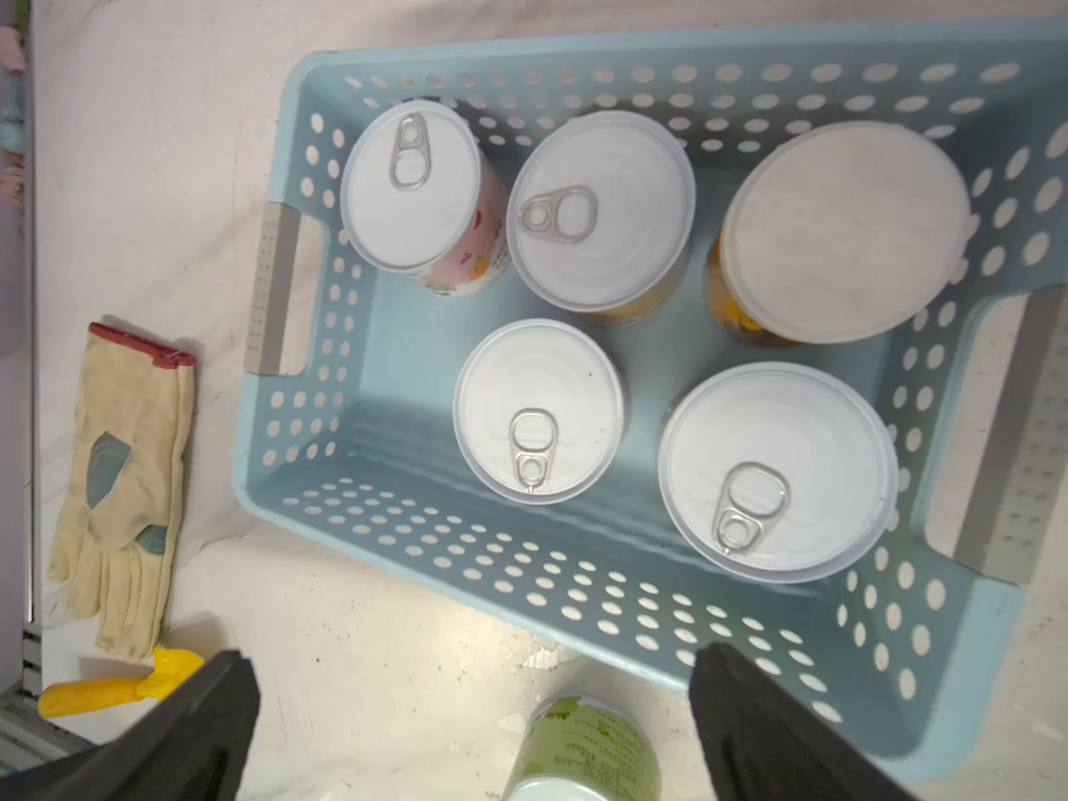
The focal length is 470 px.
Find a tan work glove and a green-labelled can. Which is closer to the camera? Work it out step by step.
Tan work glove: pixel (125, 489), depth ≈ 37.5 cm
Green-labelled can: pixel (586, 762), depth ≈ 21.5 cm
Depths: 21.5 < 37.5
Closer: green-labelled can
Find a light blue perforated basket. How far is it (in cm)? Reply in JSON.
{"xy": [531, 569], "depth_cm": 22.4}
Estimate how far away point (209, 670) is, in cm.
8.7
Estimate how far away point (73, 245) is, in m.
0.424
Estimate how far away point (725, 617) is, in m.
0.212
